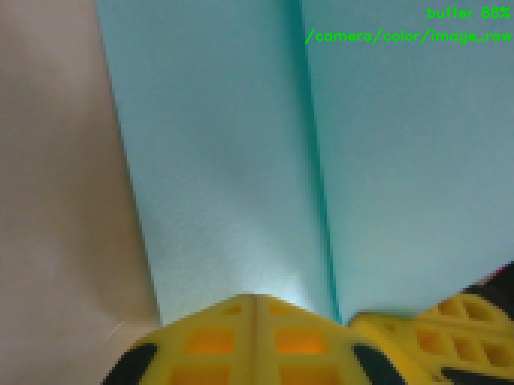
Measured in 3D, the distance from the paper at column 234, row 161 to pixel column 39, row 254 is 4.9 cm.
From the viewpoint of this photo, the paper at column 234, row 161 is 8.6 cm away.
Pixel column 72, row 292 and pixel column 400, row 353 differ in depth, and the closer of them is pixel column 72, row 292.
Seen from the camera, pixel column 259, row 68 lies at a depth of 8.1 cm.
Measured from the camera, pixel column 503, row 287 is 16.1 cm away.
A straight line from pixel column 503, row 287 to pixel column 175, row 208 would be 17.5 cm long.
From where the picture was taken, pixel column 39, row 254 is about 6.3 cm away.
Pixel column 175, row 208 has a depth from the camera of 8.0 cm.
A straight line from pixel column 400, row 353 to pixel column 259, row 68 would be 11.7 cm long.
